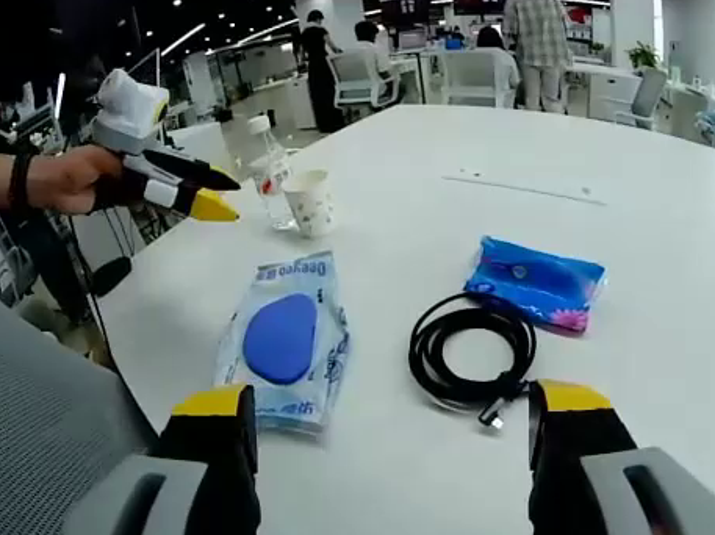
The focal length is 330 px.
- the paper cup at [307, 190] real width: 5.7 cm
